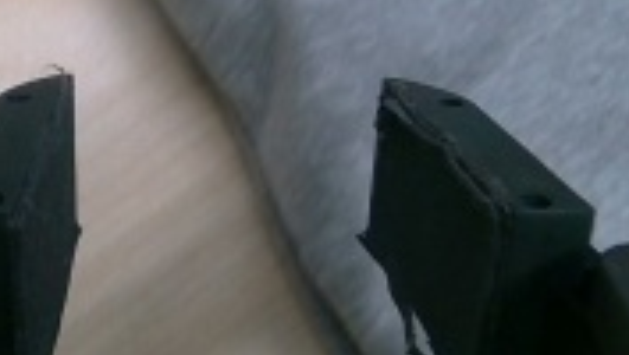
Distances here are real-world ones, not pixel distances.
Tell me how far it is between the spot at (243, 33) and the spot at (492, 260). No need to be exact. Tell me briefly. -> Around 8 cm, point to point.
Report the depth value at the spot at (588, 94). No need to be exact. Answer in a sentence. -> It's 17 cm away.
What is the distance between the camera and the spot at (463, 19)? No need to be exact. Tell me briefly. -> 17 cm.
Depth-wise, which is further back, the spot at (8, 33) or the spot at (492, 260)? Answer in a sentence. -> The spot at (8, 33) is further.
